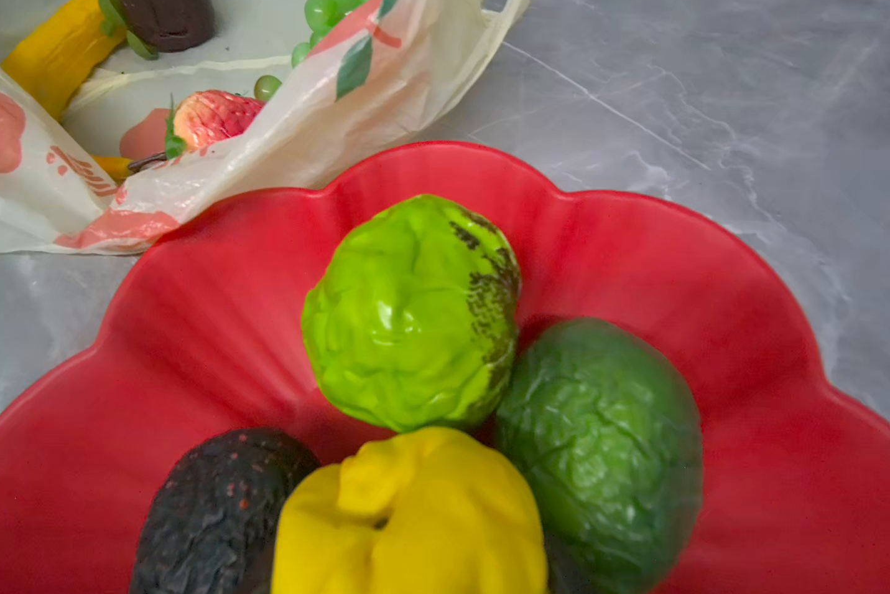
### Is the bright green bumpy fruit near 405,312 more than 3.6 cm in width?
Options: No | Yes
Yes

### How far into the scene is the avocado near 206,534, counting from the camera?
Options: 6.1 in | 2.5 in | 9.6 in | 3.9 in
3.9 in

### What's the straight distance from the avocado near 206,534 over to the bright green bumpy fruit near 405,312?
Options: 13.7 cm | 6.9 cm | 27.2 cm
6.9 cm

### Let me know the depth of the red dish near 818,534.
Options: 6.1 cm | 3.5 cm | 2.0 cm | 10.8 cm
10.8 cm

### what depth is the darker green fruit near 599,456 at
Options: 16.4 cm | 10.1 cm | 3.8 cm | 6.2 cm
10.1 cm

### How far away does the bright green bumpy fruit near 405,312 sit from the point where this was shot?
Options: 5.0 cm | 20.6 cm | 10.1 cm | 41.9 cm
10.1 cm

